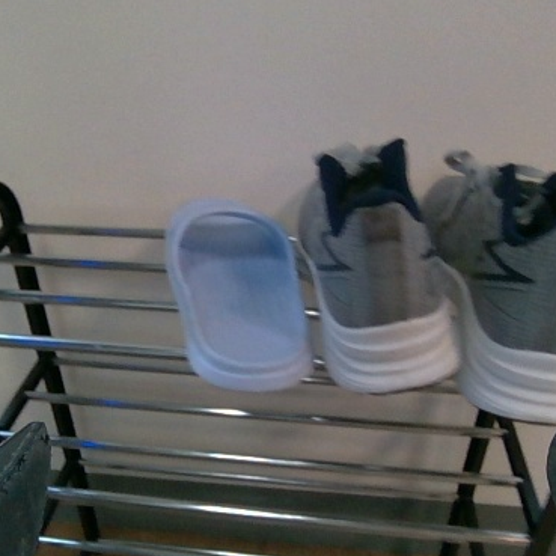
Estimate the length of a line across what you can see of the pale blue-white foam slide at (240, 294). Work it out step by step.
Physical size ≈ 8.7 cm
Endpoints: (179, 306), (297, 283)
Size in pixels = √((297 - 179)² + (306 - 283)²) = 120 px
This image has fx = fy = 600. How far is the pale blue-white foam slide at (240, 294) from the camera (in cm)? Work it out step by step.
Depth = focal length × physical size / size in pixels = 600 × 8.7 / 120 = 43.5 cm
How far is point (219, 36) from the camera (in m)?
0.508
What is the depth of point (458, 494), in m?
0.725
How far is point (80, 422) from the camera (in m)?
0.773
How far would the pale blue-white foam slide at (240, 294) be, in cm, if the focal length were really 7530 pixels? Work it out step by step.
Depth = focal length × physical size / size in pixels = 7530 × 8.7 / 120 = 545.9 cm
